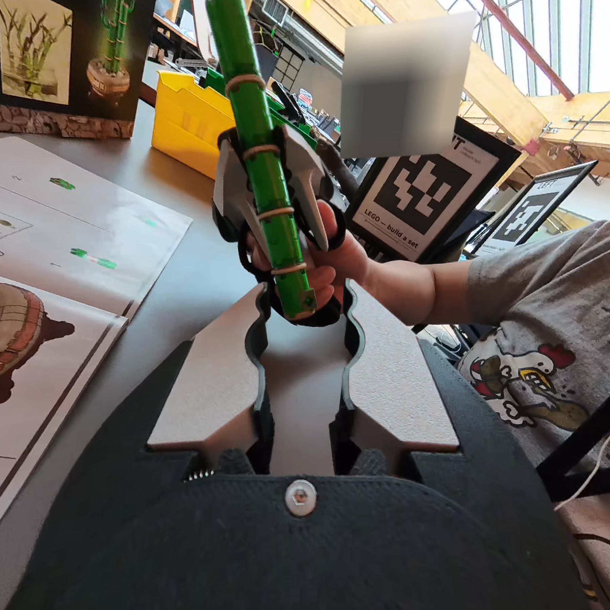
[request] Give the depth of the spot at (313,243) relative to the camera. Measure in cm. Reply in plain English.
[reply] Seen from the camera, the spot at (313,243) lies at a depth of 21.5 centimeters.
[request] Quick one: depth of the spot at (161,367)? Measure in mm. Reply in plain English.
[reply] The spot at (161,367) sits 84 millimeters from the camera.
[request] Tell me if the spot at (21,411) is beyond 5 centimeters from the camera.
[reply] Yes.
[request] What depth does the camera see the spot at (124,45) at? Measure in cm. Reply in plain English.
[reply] The spot at (124,45) is at a depth of 33.7 centimeters.
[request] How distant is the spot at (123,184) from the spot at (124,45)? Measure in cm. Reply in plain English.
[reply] In the real scene, the spot at (124,45) and the spot at (123,184) are separated by 17.5 centimeters, point to point.
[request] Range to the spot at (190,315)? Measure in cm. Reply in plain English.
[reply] The distance from the camera to the spot at (190,315) is 23.0 centimeters.
